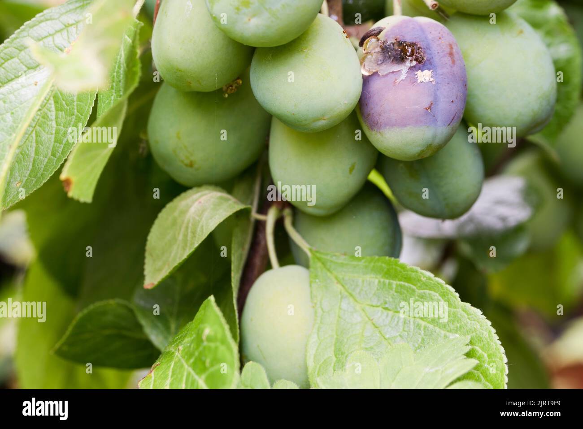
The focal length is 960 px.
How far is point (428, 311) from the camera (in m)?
0.289
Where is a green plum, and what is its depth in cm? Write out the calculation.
Pixel: (279, 323)
Edges: (278, 379), (280, 267)
Span in pixels = √((280 − 278)² + (379 − 267)²) = 112 px
Physical span ≈ 3.4 cm
Depth = focal length × physical span / span in pixels = 960 × 3.4 / 112 = 29.1 cm
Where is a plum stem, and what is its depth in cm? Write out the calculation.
Pixel: (270, 234)
Edges: (271, 205), (272, 267)
Span in pixels = √((272 − 271)² + (267 − 205)²) = 62 px
Physical span ≈ 2.1 cm
Depth = focal length × physical span / span in pixels = 960 × 2.1 / 62 = 32.5 cm
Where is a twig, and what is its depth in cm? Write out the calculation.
Pixel: (256, 255)
Edges: (239, 316), (271, 201)
Span in pixels = √((271 − 239)² + (316 − 201)²) = 119 px
Physical span ≈ 4.0 cm
Depth = focal length × physical span / span in pixels = 960 × 4.0 / 119 = 32.3 cm
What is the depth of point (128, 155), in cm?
35.1
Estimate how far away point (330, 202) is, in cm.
30.3
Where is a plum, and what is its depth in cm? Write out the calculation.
Pixel: (410, 86)
Edges: (410, 17), (410, 159)
Span in pixels = 159 − 17 = 142 px
Physical span ≈ 4.1 cm
Depth = focal length × physical span / span in pixels = 960 × 4.1 / 142 = 27.7 cm
